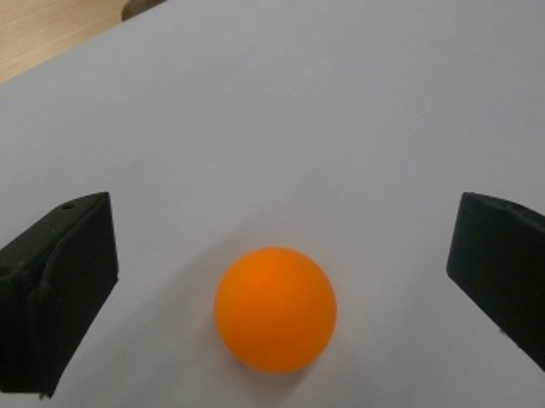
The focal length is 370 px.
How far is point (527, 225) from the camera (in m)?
0.08
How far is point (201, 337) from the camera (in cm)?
13.7
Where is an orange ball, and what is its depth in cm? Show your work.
Pixel: (275, 308)
Opposite edges: (275, 247), (275, 373)
Apparent span = 373 − 247 = 126 px
Real span ≈ 4.0 cm
Distance from the camera = focal length × real span ÷ apparent span = 370 × 4.0 ÷ 126 = 11.7 cm
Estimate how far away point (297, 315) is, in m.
0.11
